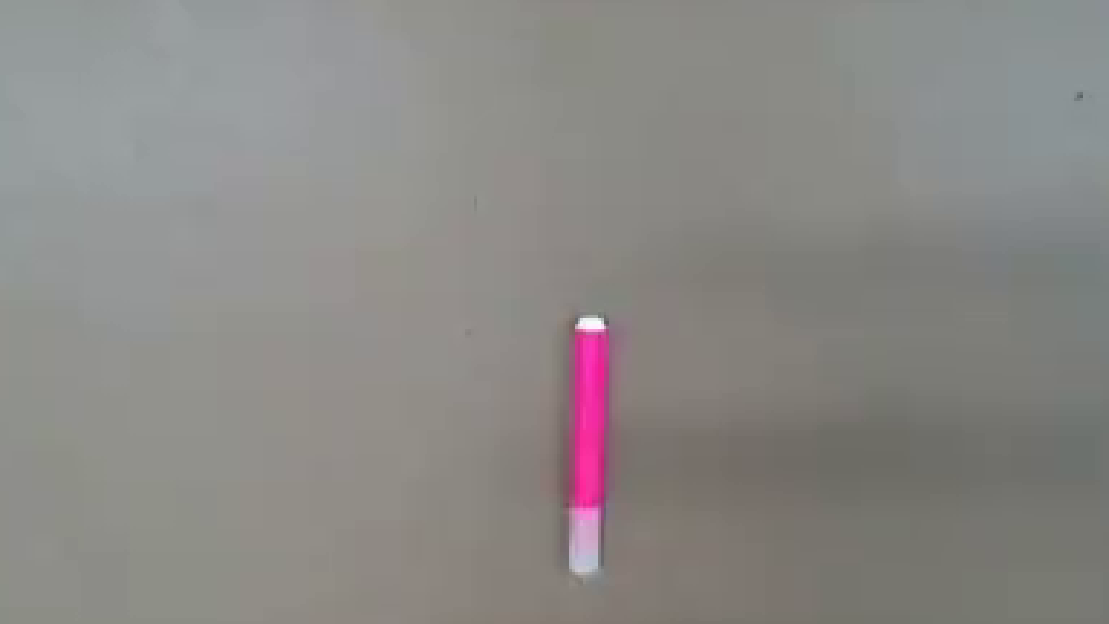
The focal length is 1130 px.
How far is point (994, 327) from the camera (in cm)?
56.6
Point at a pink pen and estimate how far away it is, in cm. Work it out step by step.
Pixel: (587, 440)
Edge pixels: (583, 576), (591, 316)
Apparent size = √((591 − 583)² + (576 − 316)²) = 260 px
True size ≈ 13.5 cm
Distance from the camera = focal length × true size ÷ apparent size = 1130 × 13.5 ÷ 260 = 58.7 cm
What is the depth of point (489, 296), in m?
0.564
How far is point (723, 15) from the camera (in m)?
0.538
